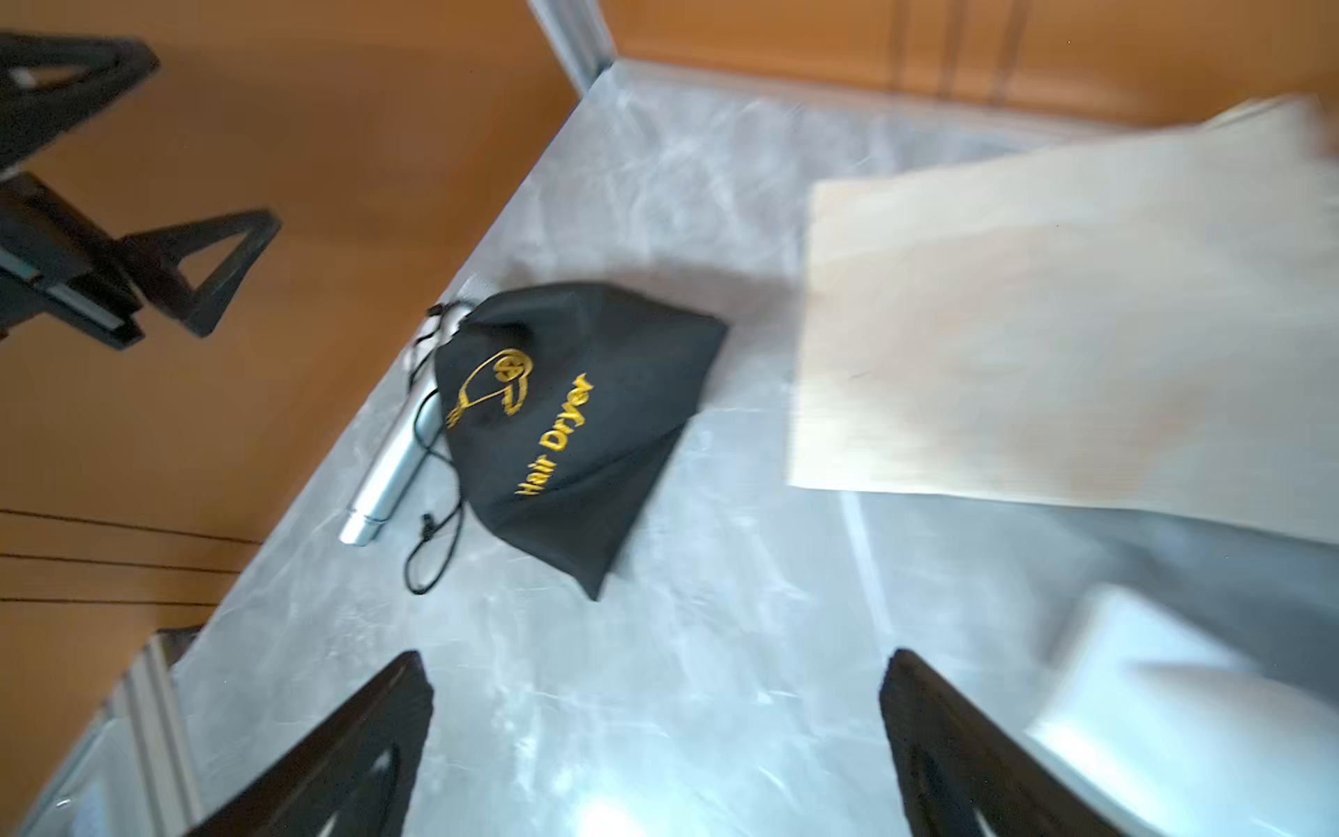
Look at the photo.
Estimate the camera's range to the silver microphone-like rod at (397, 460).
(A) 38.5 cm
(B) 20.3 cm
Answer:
(A)
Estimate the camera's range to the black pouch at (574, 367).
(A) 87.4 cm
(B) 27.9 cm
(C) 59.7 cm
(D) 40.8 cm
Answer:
(B)
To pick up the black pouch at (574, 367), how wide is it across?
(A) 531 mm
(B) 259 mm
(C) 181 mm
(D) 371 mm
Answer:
(C)
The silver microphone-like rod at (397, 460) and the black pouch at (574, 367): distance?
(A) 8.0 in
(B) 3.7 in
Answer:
(A)
